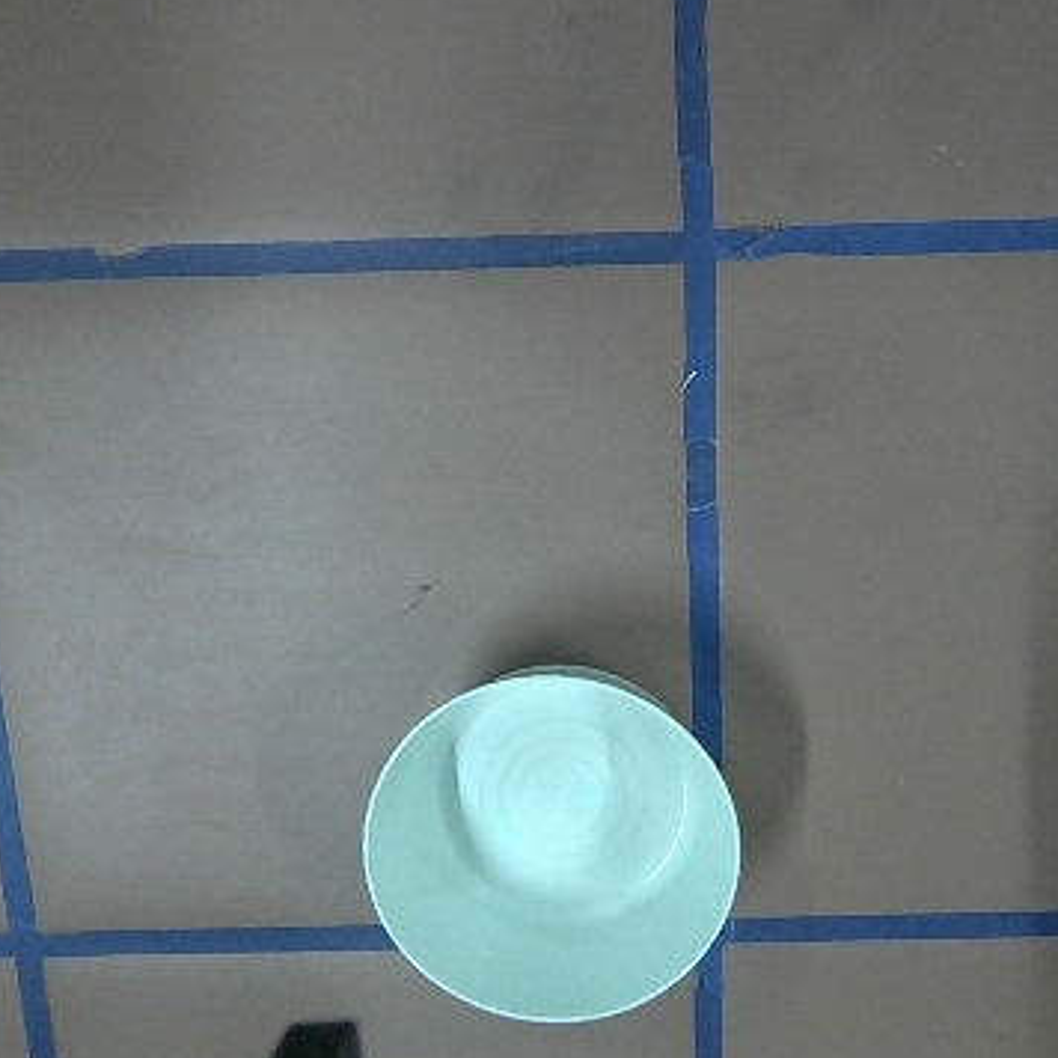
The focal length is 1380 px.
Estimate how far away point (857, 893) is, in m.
0.485
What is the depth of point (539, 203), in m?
0.428
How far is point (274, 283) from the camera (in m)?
0.435
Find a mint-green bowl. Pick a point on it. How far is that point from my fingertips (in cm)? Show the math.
Where the fingertips would meet: pixel (773, 1044), depth ≈ 16.0 cm
Mint-green bowl: pixel (554, 848), depth ≈ 48.0 cm
Ahead = object depth - fingertip depth = 48.0 - 16.0 = 32.0 cm
Right of the fingertips ≈ -5.3 cm
Down from the fingertips ≈ 4.7 cm
Straight-line distance = √(ahead² + right² + down²) = √(32.0² + (-5.3)² + 4.7²) = 32.8 cm
